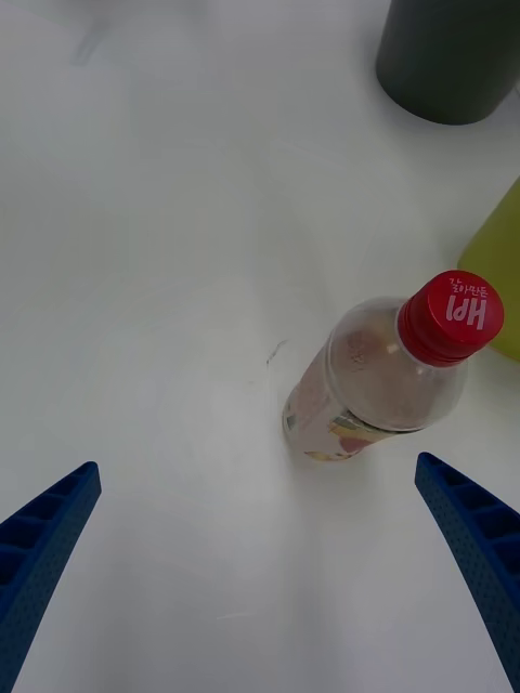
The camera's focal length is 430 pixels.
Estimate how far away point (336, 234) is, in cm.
40.6
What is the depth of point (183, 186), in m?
0.398
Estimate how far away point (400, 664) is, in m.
0.283
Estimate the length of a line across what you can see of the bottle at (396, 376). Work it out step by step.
Physical size ≈ 6.4 cm
Opposite edges: (366, 301), (418, 429)
Apparent size = √((418 - 366)² + (429 - 301)²) = 138 px
